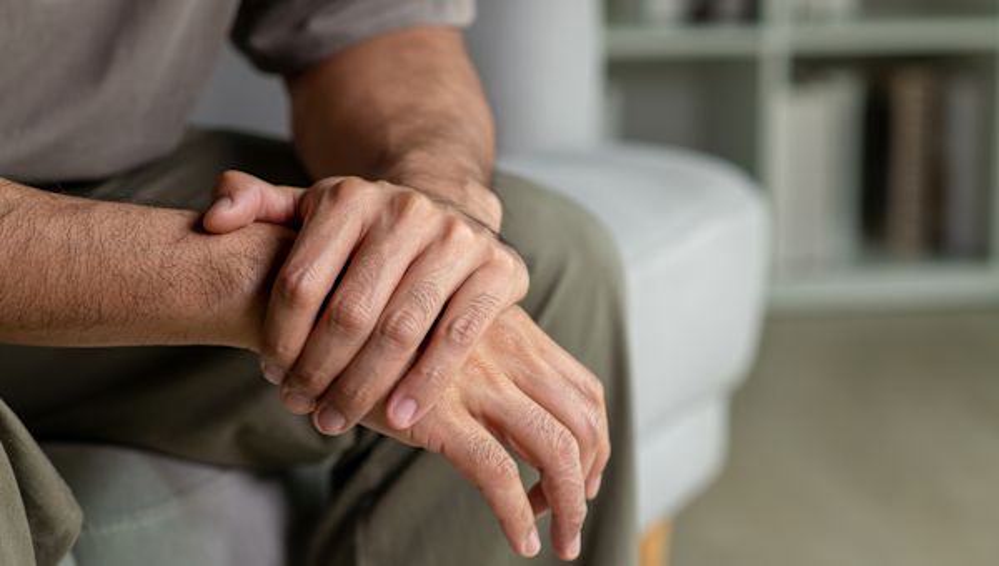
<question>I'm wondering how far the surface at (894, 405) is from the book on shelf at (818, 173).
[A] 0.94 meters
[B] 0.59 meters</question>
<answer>B</answer>
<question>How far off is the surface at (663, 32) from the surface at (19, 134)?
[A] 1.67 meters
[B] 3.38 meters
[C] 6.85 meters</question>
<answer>A</answer>
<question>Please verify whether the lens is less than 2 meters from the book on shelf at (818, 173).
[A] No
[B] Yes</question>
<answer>A</answer>
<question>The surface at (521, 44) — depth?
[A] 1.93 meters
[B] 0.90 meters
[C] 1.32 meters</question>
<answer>A</answer>
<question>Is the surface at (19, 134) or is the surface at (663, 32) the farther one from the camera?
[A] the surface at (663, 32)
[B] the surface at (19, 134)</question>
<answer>A</answer>
